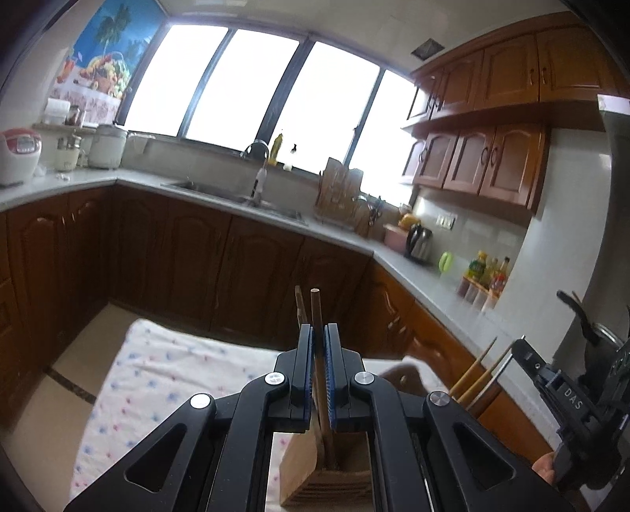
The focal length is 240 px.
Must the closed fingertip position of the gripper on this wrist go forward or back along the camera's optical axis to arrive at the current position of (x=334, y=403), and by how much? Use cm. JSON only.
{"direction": "back", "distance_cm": 6.0}

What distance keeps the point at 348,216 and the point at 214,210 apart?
83.2 cm

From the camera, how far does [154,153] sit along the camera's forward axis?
4.318 ft

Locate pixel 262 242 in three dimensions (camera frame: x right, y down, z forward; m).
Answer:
(-0.206, -0.088, 1.004)

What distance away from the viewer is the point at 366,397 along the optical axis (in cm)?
7.1

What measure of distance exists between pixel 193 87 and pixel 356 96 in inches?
46.57

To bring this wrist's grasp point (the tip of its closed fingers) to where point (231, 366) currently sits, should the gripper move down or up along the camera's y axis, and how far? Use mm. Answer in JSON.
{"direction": "down", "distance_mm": 90}

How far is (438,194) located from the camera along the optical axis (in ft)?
4.882

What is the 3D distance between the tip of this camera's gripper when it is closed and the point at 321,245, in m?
0.915

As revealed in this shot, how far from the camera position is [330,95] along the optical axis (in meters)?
1.416

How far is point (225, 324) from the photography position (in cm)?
109.7

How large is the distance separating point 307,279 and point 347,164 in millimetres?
893

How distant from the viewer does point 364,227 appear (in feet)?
4.955

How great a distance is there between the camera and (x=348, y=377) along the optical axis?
8.1 centimetres

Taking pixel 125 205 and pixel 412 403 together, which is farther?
pixel 125 205

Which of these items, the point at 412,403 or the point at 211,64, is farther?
the point at 211,64

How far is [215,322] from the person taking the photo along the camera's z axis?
3.583ft

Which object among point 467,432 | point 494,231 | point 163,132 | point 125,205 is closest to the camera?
point 467,432

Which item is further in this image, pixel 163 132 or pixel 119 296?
pixel 163 132

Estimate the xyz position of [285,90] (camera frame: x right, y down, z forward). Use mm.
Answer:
(-186, -1162, 1380)

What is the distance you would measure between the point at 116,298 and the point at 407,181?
75.33 inches

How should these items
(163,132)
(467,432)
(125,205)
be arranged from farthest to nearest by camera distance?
(163,132) → (125,205) → (467,432)

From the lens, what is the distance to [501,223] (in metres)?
1.084

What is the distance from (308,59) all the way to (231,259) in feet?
4.861

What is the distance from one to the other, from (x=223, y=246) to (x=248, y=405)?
3.288 ft

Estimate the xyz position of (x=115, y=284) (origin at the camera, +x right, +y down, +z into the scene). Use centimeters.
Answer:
(-103.4, 10.6, 100.7)

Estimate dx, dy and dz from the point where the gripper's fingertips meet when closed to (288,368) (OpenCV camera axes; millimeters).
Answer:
(-9, 3, -45)
